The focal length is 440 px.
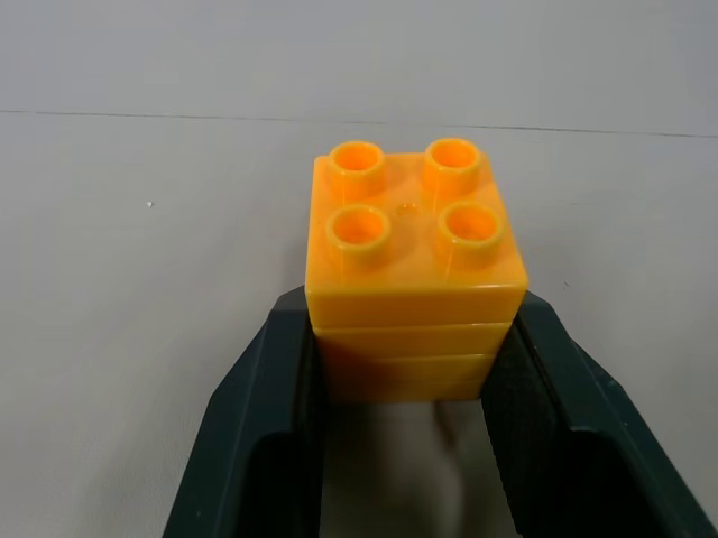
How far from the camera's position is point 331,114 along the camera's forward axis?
0.543ft

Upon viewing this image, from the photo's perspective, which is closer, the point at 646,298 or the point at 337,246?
the point at 337,246

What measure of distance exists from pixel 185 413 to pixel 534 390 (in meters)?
0.066

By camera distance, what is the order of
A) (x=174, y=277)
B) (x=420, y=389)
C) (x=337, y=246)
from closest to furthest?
(x=337, y=246) → (x=420, y=389) → (x=174, y=277)

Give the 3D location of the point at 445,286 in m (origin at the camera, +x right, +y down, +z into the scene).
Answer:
(0.013, 0.002, 0.064)

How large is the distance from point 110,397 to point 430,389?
0.066m

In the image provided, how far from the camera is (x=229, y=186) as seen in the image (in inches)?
5.28

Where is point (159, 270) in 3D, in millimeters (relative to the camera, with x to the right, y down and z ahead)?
(-51, 0, 113)

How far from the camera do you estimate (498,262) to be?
6.6 centimetres

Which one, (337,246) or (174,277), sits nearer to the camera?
(337,246)

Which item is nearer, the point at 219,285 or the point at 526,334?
the point at 526,334

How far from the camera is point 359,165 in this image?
79 mm

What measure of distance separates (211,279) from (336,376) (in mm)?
46

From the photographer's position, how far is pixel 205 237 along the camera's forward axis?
12.0 cm

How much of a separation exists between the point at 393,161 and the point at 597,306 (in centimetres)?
6.1

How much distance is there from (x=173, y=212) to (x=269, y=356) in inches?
3.15

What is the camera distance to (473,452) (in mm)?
81

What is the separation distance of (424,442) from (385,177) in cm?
4.9

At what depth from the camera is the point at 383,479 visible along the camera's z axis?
0.079 m

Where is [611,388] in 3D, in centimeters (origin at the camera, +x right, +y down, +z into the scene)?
(3.5, 1.7, 6.1)

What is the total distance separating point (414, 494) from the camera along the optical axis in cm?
7.8

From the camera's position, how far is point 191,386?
9.1cm

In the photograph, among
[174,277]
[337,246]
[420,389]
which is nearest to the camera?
[337,246]
